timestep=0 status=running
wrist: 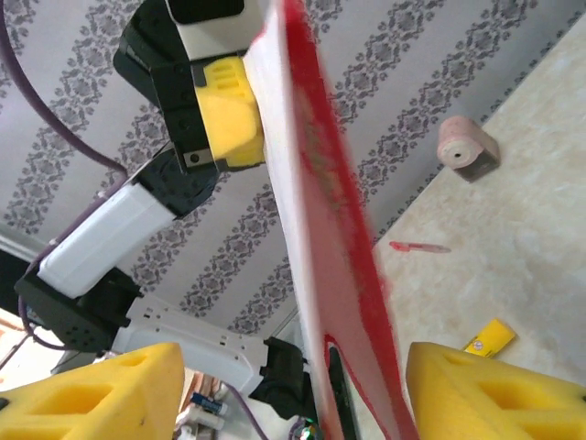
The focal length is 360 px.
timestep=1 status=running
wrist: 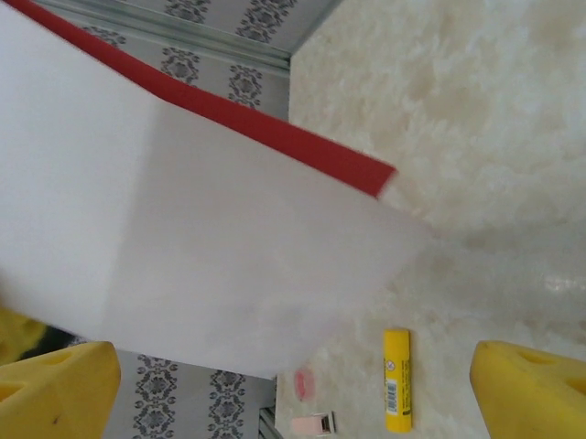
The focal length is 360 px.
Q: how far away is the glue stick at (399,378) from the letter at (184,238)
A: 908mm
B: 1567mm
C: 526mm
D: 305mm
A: D
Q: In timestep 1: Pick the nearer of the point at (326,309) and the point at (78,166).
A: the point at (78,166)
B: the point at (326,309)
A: A
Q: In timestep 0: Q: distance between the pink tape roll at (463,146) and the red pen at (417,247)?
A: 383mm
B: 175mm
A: B
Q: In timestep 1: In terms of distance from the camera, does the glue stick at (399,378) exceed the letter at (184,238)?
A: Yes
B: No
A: A
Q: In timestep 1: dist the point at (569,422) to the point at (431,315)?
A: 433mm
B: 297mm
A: B
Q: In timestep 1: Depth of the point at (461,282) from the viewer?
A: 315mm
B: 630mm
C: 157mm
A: A
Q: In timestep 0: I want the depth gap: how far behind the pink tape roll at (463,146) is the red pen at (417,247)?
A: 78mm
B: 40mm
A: A
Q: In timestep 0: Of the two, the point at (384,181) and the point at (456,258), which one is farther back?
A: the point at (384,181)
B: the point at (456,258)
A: A
